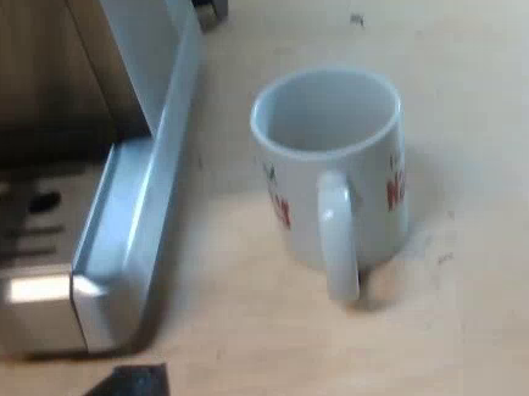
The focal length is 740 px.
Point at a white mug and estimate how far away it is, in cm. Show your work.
Location: (326, 123)
Endpoints: (268, 188), (403, 180)
Apparent size = sqrt((403 - 268)**2 + (188 - 180)**2) = 135 px
True size ~ 7.5 cm
Depth = focal length * true size / apparent size = 740 * 7.5 / 135 = 41.1 cm
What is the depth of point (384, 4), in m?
0.66
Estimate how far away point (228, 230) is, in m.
0.47
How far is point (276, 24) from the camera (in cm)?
64.8
